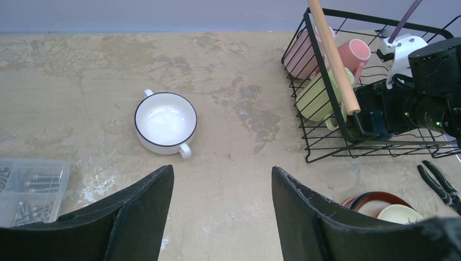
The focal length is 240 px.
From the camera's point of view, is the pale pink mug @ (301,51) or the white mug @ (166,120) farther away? the pale pink mug
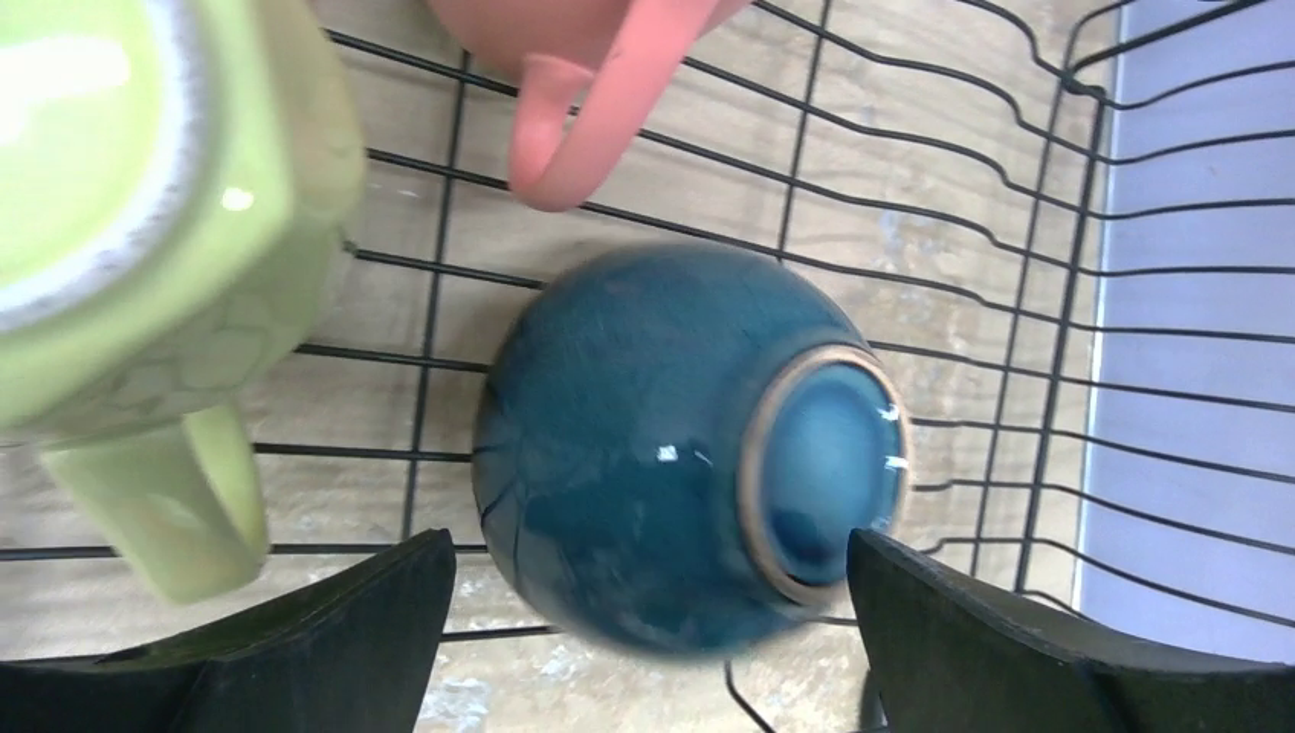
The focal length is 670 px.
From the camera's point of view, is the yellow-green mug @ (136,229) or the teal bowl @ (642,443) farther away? the teal bowl
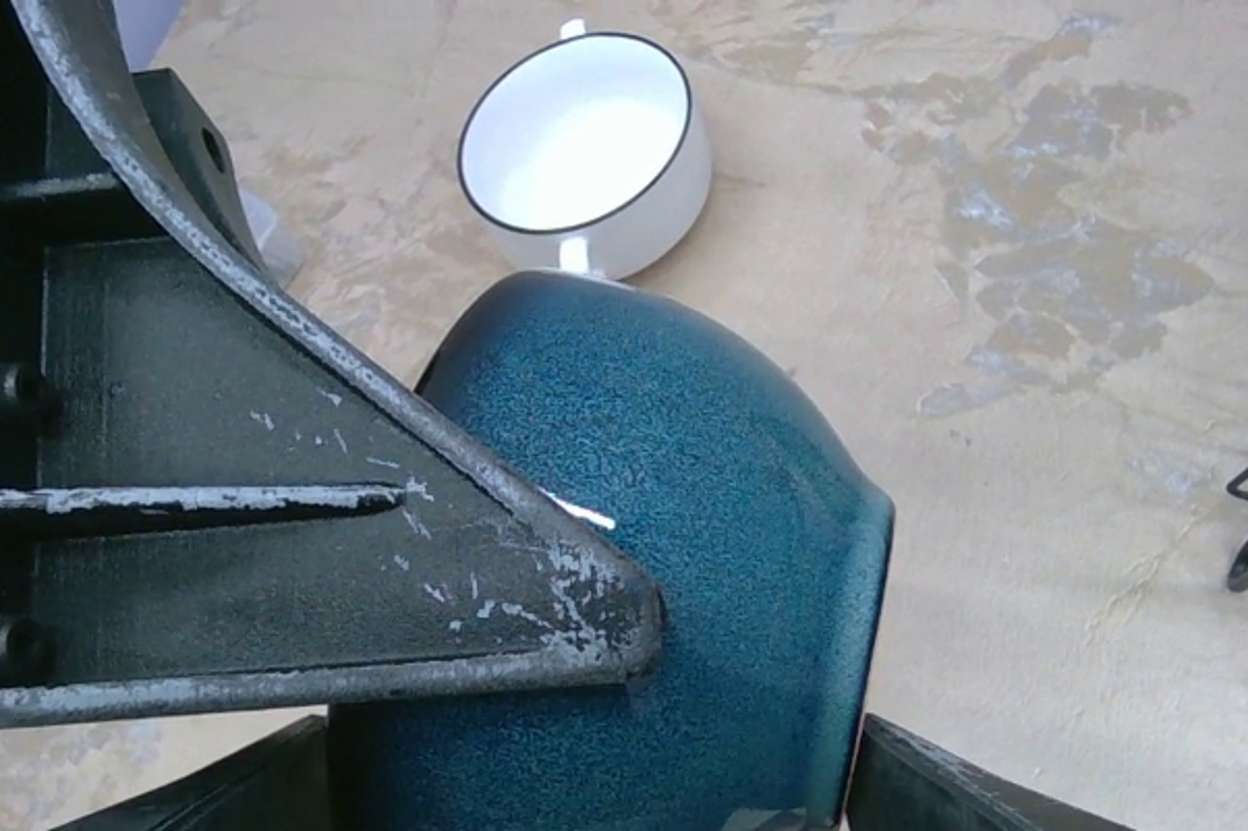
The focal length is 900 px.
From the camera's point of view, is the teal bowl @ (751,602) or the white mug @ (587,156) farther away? the white mug
